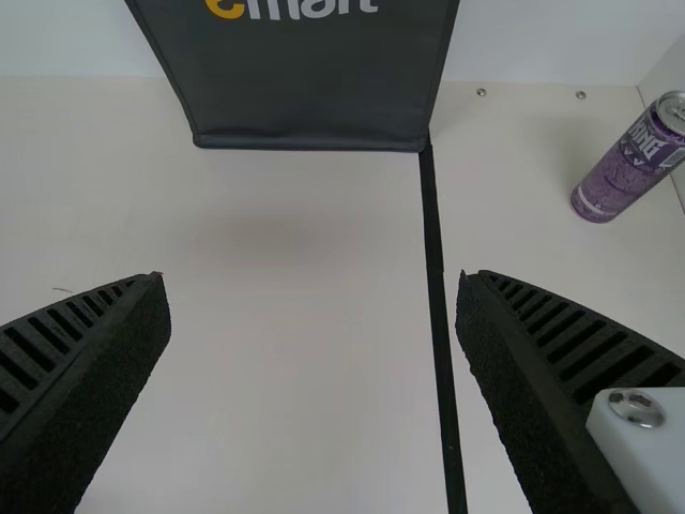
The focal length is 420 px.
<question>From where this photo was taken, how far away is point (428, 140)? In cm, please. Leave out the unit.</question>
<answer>54.9</answer>
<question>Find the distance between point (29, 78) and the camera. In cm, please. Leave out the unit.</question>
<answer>58.7</answer>
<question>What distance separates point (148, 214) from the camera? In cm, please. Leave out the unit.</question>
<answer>49.7</answer>
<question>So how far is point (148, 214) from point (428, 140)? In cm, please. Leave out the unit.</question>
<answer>36.2</answer>
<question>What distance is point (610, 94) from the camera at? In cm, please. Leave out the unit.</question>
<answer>59.0</answer>
